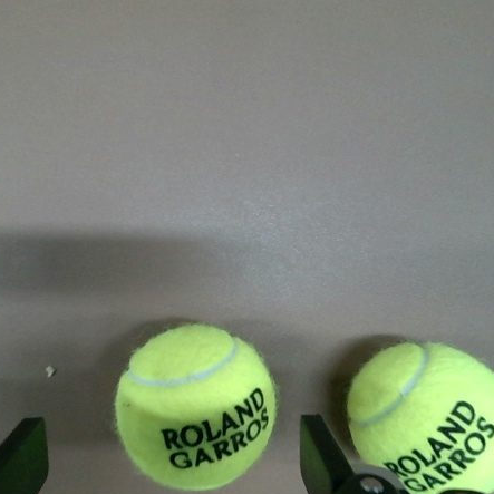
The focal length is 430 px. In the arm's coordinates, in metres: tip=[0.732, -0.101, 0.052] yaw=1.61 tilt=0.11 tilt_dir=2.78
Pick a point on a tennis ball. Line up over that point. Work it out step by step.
Tennis ball: pixel (195, 398)
Where the gripper would land: (173, 426)
Offset right in the image ≈ 0.008 m
Offset up in the image ≈ 0.011 m
Image right, in the arm's axes = (cos(yaw), sin(yaw)) = (cos(1.61), sin(1.61)) = (-0.039, 0.999)
Image up, in the arm's axes = (-sin(yaw), cos(yaw)) = (-0.999, -0.039)
Move = offset right × image right + offset up × image up = 0.008 × (-0.039, 0.999) + 0.011 × (-0.999, -0.039) = (-0.011, 0.008) m
Goal = tip + move = (0.732, -0.101) + (-0.011, 0.008) = (0.721, -0.093) m
Length of the move = √((-0.011)² + 0.008²) = 0.014 m
Lined up already (within 0.02 m)? 0.014 < 0.02, so yes
